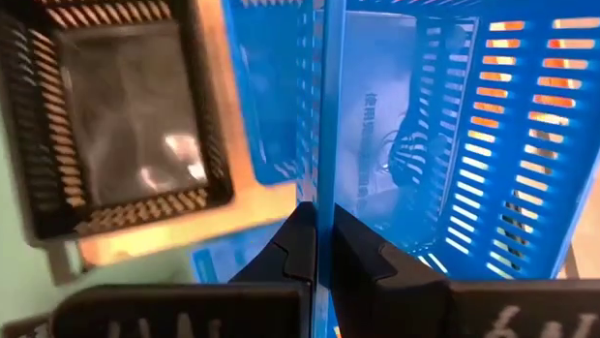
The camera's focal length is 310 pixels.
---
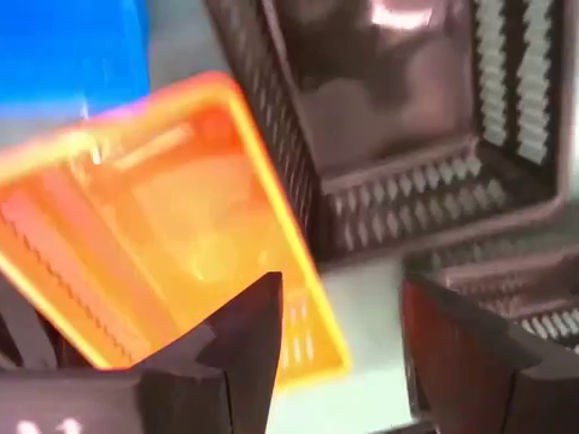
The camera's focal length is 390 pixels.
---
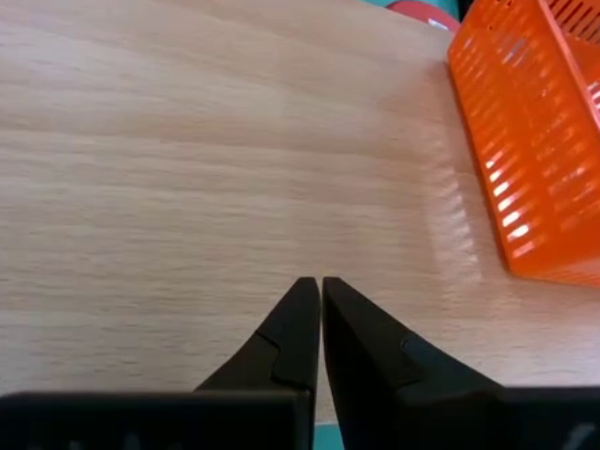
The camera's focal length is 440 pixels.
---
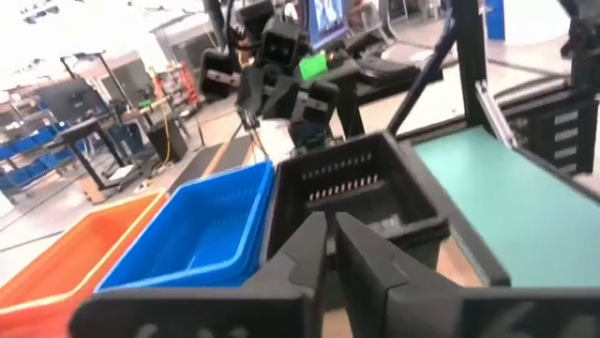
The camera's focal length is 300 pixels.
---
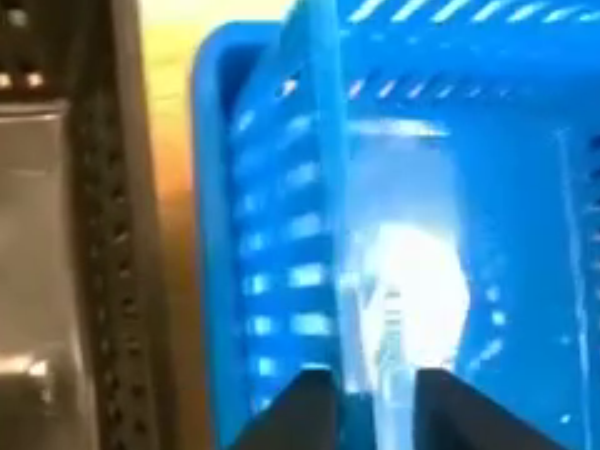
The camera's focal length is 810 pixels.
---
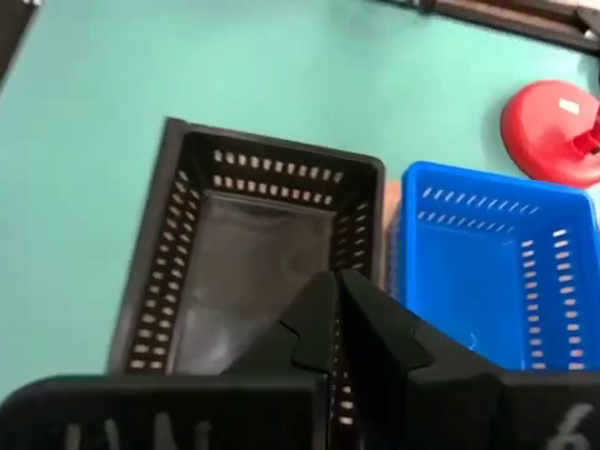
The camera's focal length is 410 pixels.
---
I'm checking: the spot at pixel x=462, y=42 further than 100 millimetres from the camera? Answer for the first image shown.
yep
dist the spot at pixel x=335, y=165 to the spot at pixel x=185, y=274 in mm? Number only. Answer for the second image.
106
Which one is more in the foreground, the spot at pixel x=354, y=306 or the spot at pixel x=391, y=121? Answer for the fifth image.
spot at pixel x=354, y=306
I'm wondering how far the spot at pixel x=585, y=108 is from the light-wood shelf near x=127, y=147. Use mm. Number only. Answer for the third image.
144
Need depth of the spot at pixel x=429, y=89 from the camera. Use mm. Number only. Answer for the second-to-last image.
197
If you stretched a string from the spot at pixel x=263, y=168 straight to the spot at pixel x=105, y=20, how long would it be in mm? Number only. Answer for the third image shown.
73
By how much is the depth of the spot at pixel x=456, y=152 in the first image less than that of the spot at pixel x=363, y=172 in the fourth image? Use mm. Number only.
104
